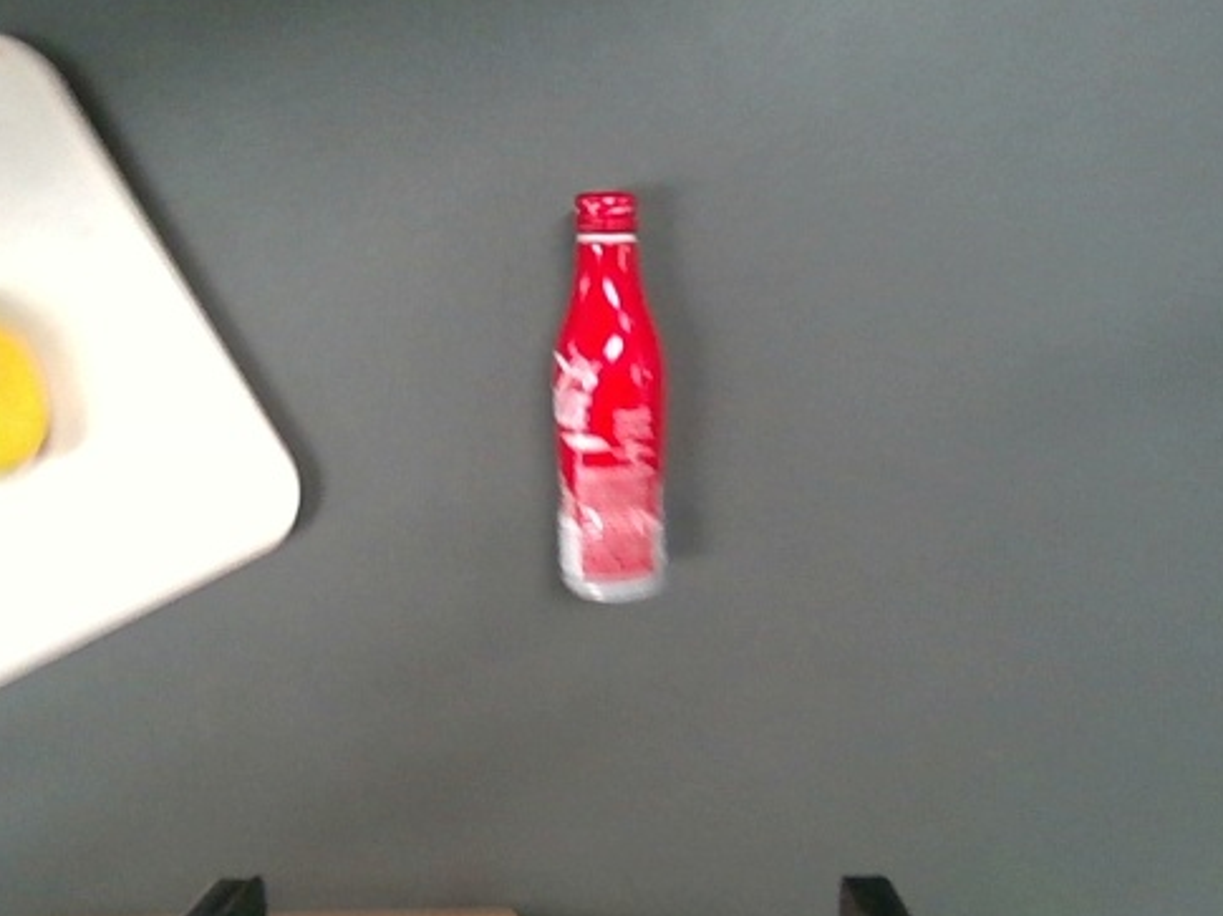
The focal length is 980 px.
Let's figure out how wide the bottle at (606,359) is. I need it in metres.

About 0.051 metres

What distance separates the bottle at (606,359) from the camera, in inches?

About 17.1 inches

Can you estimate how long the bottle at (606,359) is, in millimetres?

About 188 millimetres

